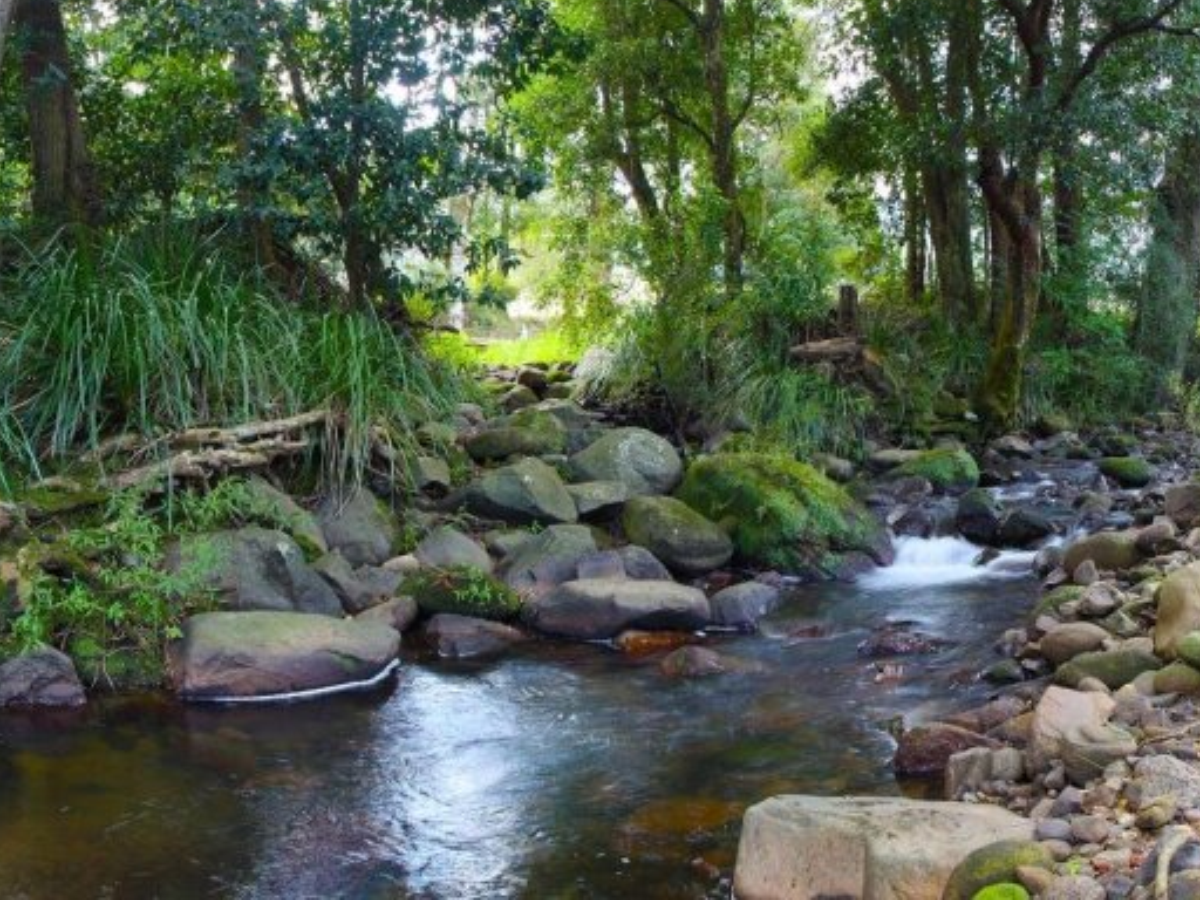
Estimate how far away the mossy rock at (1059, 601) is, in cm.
617.0
